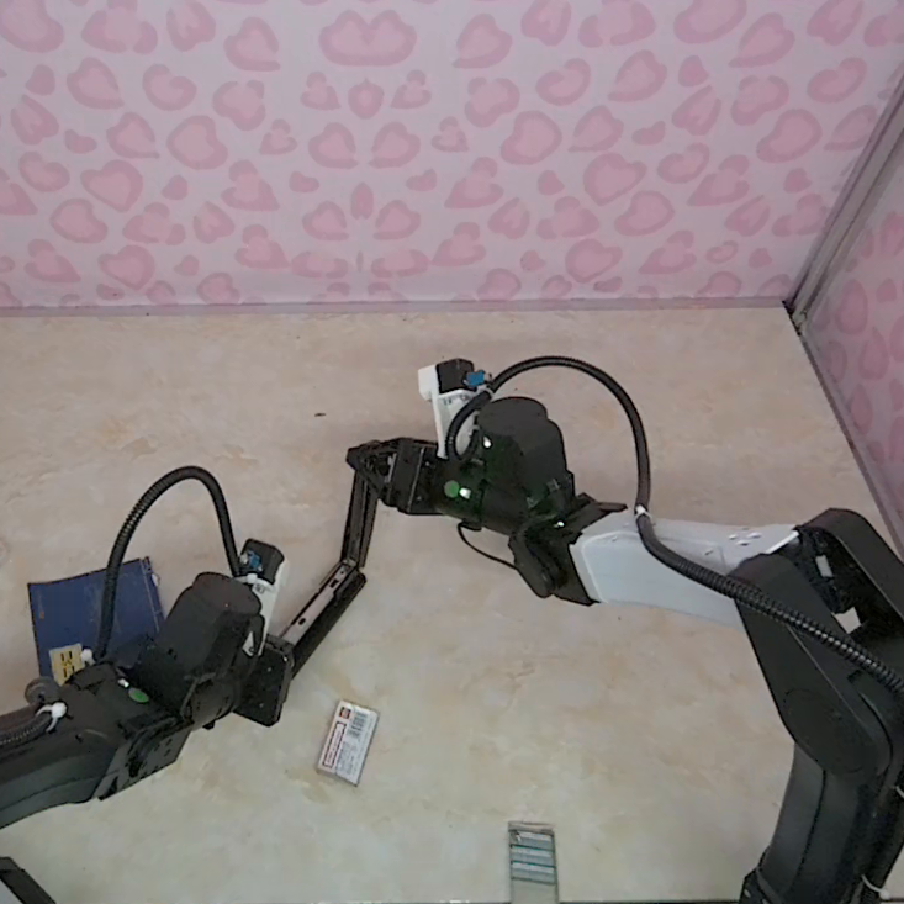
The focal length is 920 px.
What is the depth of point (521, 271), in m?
1.233
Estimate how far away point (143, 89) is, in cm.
101.8
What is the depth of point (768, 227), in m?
1.181
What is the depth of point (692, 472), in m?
1.067
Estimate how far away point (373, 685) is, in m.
0.908
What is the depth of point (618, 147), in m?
1.086
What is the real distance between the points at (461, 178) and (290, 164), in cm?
20.7
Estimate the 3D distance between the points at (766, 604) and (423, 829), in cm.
44.1
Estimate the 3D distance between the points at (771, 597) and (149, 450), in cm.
73.0
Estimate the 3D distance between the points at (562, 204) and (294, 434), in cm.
44.0
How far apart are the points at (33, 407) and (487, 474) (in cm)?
60.3
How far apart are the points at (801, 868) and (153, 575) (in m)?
0.623
